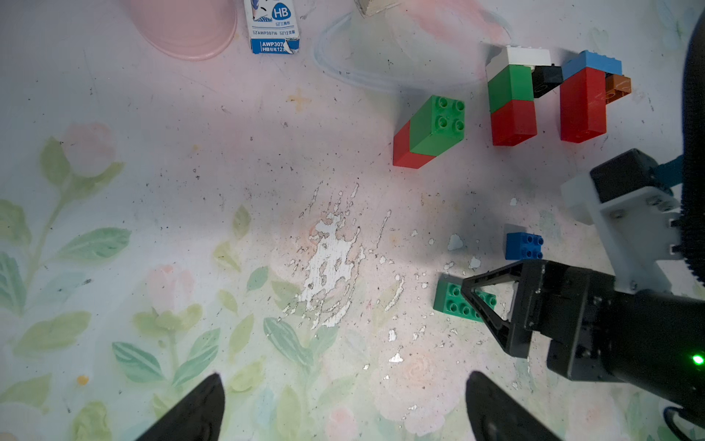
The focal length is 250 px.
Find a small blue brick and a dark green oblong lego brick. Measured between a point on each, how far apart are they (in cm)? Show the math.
Small blue brick: at (525, 244), depth ≈ 29.3 cm
Dark green oblong lego brick: at (437, 131), depth ≈ 21.2 cm
Difference across the image ≈ 16.4 cm
Depth difference = 29.3 - 21.2 = 8.1 cm
Total distance = √(difference across the image² + depth difference²) = √(16.4² + 8.1²) = 18.3 cm
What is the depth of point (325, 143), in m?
0.264
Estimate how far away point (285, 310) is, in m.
0.247
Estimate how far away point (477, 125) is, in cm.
30.9
